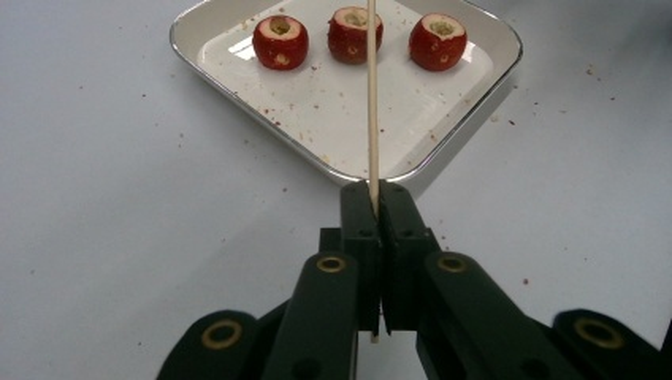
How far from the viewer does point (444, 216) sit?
152mm

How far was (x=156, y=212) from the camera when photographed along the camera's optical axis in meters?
0.14

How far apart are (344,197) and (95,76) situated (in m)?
0.17

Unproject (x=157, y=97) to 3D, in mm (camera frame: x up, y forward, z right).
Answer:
(47, 175, -91)

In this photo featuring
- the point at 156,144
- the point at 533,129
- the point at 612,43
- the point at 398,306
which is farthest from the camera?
the point at 612,43

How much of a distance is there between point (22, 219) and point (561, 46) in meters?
0.31

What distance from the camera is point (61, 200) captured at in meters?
0.14

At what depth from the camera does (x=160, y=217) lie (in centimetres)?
14.2

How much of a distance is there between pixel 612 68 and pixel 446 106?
12.4 cm

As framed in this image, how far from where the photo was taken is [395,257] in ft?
0.24

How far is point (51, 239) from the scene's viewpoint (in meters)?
0.13

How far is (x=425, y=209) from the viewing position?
15.3 cm

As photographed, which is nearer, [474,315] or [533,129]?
[474,315]

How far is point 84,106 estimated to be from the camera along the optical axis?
168mm

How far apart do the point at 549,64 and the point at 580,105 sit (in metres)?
0.04

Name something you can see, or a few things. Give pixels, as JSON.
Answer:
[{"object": "thin wooden skewer", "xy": [373, 119]}]

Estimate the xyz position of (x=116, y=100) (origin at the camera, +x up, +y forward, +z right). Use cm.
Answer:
(4.5, 17.2, -11.1)

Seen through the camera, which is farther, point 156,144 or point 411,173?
point 156,144
